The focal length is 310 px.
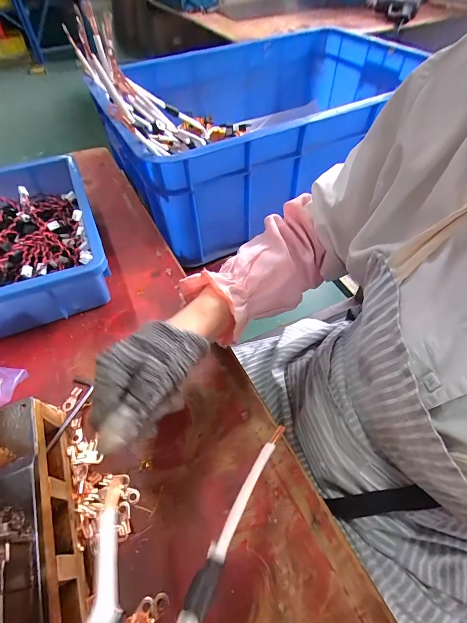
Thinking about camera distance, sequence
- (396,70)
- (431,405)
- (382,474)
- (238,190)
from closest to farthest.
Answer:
(431,405)
(382,474)
(238,190)
(396,70)

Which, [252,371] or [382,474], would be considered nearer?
[382,474]

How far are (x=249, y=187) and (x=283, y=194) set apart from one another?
7.1 centimetres

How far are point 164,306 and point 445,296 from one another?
306 mm

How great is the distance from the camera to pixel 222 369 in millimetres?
347

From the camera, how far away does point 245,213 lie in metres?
0.500

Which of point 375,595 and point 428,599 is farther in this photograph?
point 428,599

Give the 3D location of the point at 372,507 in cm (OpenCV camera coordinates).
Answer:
(15.1, 21.3, 33.9)

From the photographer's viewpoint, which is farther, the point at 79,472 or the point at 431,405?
the point at 79,472

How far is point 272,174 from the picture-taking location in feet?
1.518

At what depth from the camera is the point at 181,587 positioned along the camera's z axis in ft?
0.786

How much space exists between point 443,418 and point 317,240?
202mm

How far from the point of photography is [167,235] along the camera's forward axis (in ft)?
1.649

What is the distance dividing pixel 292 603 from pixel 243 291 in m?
0.249

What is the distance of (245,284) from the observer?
0.302m

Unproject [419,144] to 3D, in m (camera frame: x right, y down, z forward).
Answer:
(0.121, -0.109, 0.204)

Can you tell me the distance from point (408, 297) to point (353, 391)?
0.509 feet

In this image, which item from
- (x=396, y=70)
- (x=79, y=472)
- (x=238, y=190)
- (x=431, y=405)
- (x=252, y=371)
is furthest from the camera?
(x=396, y=70)

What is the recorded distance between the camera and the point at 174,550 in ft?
0.835

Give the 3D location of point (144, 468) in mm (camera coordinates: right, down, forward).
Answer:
(-82, 145, 289)

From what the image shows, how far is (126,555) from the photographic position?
0.821ft

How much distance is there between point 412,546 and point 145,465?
291 mm

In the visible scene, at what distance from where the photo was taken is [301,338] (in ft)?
1.622
